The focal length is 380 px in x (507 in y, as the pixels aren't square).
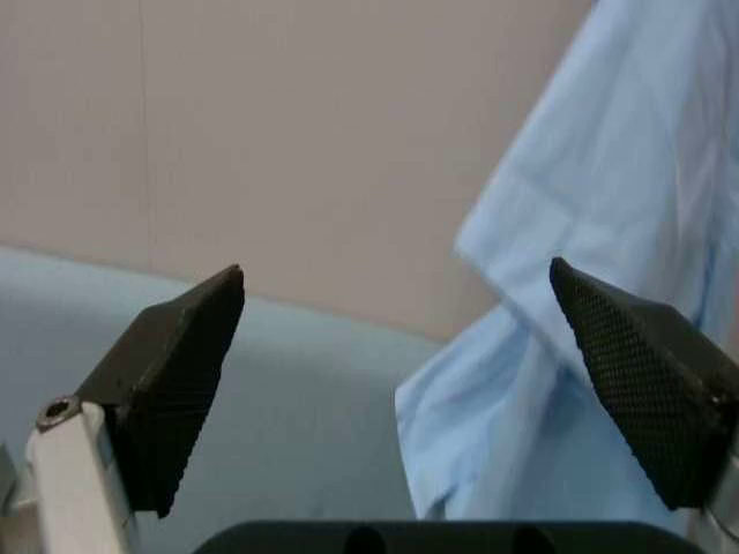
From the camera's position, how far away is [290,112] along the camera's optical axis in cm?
66.4

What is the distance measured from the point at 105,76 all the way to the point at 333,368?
57.1 centimetres

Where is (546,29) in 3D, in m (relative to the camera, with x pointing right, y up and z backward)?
(0.290, 0.298, -0.598)

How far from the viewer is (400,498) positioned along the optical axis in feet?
2.182

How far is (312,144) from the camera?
0.673 metres

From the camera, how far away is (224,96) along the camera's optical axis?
2.189 ft

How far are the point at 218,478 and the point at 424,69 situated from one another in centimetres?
65.1

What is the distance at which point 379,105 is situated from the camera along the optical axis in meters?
0.648

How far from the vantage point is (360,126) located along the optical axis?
0.658 metres

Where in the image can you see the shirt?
[599,266]

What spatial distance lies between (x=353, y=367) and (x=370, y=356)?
0.032 metres

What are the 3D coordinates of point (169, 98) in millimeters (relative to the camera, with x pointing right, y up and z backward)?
(-356, 243, -677)

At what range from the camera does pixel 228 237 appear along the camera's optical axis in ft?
2.387

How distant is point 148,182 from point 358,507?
0.602 metres

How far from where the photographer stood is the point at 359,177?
26.72 inches
